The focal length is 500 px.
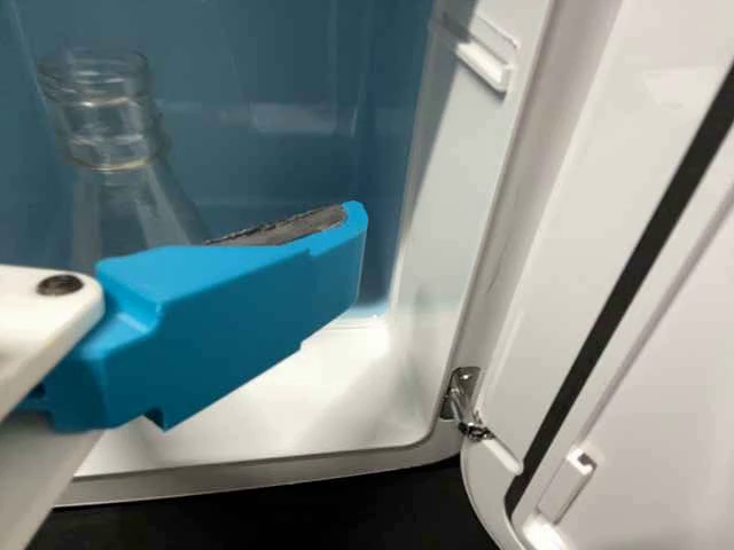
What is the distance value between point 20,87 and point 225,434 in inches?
8.76

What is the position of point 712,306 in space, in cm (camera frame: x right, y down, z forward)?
(8.3, 0.7, 11.9)

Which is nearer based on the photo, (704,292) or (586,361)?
(704,292)

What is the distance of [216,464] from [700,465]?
0.176 m

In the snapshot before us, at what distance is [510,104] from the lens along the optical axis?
0.136 metres

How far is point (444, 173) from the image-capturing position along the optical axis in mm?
189

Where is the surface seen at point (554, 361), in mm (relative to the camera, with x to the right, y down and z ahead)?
(61, 27, 159)

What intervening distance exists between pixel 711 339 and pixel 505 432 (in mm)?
87

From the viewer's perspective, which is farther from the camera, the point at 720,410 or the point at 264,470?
the point at 264,470

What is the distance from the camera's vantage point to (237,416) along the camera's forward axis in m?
0.232

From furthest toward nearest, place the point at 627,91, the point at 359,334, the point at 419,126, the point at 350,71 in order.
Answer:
1. the point at 350,71
2. the point at 359,334
3. the point at 419,126
4. the point at 627,91

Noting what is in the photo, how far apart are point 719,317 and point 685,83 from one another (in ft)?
0.178

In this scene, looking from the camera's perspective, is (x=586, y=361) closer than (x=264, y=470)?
Yes

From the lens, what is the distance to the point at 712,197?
0.352 feet

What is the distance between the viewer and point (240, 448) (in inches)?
8.67

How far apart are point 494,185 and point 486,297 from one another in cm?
4.5

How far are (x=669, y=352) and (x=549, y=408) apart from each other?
0.151ft

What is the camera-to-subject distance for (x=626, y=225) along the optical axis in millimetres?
126

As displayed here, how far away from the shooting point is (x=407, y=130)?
0.235m

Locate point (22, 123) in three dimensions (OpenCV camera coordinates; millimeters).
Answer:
(-191, -86, 283)

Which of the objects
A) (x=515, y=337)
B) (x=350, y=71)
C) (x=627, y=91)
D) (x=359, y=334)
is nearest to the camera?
(x=627, y=91)

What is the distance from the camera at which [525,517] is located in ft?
0.633

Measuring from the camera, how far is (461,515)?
0.235m
